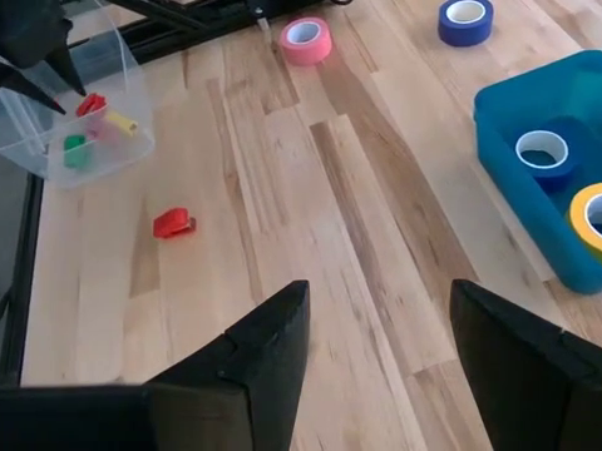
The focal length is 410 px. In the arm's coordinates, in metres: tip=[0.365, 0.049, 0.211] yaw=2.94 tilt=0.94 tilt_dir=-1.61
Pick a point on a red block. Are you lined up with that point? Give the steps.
Red block: at (173, 224)
Going straight down, the gripper lands at: (430, 414)
Offset right in the picture ≈ -0.223 m
Offset up in the picture ≈ 0.167 m
Picture right, in the arm's axes = (cos(yaw), sin(yaw)) = (cos(2.94), sin(2.94)) = (-0.980, 0.200)
Picture up, in the arm's axes = (-sin(yaw), cos(yaw)) = (-0.200, -0.980)
Move = offset right · picture right + offset up · picture up = -0.223 · (-0.980, 0.200) + 0.167 · (-0.200, -0.980) = (0.185, -0.208) m
Goal = tip + move = (0.365, 0.049) + (0.185, -0.208) = (0.550, -0.159) m
Distance to move = √(0.185² + (-0.208)²) = 0.278 m
Lined up (within 0.02 m)? 0.278 ≥ 0.02, so no
